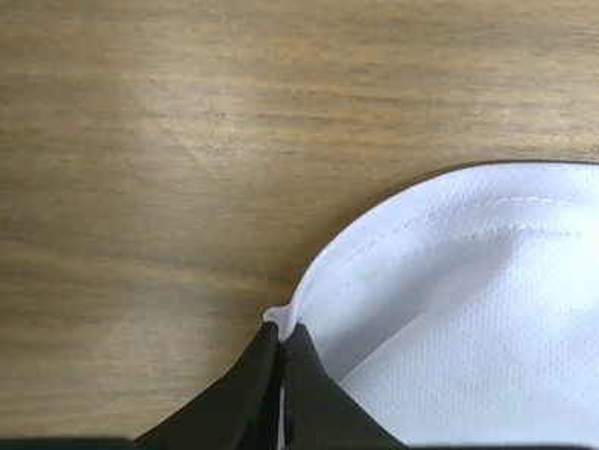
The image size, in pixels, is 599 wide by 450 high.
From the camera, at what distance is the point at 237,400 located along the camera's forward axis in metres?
0.094

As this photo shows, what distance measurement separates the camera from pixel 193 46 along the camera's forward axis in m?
0.139

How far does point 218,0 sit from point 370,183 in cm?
5.4

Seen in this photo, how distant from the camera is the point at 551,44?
13.7 cm

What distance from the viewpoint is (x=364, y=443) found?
0.249 ft

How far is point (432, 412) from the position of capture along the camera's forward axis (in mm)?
150

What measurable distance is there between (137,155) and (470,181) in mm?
80

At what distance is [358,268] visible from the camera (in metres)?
0.146

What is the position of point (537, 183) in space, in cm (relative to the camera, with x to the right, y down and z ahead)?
(5.7, -1.0, 14.1)

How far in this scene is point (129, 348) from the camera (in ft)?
0.505

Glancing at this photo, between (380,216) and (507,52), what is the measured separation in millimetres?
47

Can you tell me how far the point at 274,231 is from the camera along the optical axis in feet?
0.482

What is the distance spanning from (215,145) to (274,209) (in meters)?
0.021

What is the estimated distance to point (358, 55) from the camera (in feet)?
0.454

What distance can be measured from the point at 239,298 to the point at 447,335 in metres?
0.053

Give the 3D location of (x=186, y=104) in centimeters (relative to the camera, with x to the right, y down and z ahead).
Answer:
(-2.6, -2.8, 14.1)

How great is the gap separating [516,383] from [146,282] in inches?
3.82

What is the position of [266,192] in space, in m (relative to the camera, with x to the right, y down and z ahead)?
(-0.008, -0.008, 0.145)
